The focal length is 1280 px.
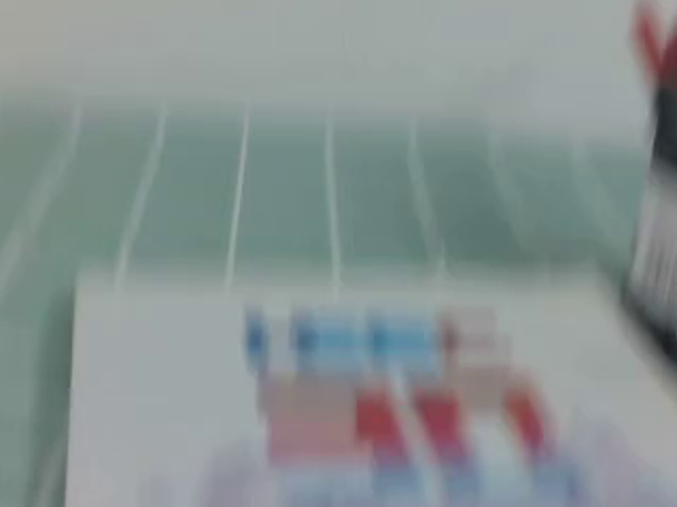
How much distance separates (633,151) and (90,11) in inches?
12.98

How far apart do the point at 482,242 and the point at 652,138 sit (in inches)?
5.45

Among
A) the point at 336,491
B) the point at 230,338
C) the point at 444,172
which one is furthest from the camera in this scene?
the point at 444,172

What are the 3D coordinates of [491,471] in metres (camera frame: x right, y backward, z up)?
(0.050, -0.418, -0.072)

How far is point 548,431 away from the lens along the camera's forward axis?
44.6 cm

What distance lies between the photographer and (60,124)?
0.739 metres

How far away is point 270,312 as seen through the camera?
513mm

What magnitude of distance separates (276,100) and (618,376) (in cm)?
35.4

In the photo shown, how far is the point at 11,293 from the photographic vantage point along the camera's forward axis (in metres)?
0.533

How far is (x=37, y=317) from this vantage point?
51.7 cm

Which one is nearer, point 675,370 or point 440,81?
point 675,370

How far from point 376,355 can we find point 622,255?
191mm

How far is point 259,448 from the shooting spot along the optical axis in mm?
420

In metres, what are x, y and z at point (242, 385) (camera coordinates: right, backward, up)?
(-0.034, -0.458, -0.047)

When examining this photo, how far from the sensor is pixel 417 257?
23.84 inches

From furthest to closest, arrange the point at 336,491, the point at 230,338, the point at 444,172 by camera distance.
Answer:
1. the point at 444,172
2. the point at 230,338
3. the point at 336,491

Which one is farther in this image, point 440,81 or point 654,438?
point 440,81

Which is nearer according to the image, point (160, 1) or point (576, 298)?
point (576, 298)

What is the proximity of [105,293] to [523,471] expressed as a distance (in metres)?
0.191

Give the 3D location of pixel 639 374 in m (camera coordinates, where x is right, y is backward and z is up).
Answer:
(0.114, -0.491, -0.046)

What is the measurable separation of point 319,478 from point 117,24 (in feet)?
1.398

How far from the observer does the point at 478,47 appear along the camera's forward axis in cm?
77.2

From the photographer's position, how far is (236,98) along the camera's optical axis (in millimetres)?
779
